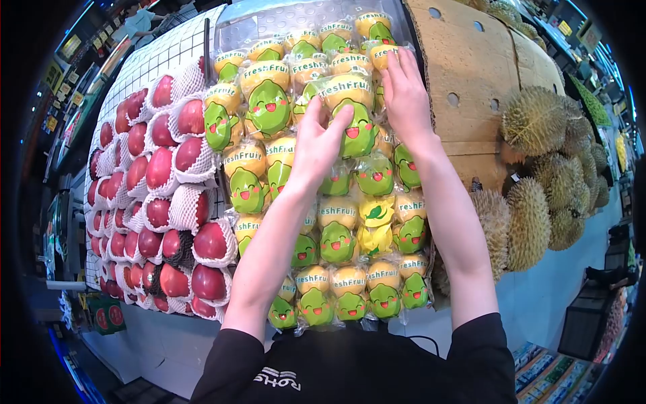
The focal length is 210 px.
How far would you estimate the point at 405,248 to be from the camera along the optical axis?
1.232ft

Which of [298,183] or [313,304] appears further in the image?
[313,304]

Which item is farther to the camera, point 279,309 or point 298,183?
point 279,309

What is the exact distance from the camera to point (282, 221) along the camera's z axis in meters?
0.255

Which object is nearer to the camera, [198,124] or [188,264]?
[198,124]

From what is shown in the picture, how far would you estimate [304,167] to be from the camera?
24.5cm

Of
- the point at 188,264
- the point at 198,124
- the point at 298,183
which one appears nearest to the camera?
the point at 298,183

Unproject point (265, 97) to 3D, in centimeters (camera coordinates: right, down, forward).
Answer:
(-10.7, -17.2, 28.4)

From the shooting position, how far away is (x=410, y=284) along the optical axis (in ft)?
1.236

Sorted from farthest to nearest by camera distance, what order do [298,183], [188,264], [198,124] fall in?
[188,264] → [198,124] → [298,183]

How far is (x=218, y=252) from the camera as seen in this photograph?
1.152 ft

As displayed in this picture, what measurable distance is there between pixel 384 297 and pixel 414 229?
0.475 ft

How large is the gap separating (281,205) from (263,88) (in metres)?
0.190

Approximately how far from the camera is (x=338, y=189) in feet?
1.192

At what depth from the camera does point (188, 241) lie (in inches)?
14.17

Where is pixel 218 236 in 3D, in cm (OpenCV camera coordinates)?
(-22.1, 6.0, 35.7)

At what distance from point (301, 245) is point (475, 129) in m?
0.509

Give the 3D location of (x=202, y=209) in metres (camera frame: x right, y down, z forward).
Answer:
(-0.264, 0.007, 0.359)

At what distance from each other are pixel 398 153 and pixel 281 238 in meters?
0.230

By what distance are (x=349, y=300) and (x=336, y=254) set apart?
3.80 inches

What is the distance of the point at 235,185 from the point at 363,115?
23.8 centimetres

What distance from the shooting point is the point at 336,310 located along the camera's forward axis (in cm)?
38.7

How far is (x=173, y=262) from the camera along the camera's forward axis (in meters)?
0.336
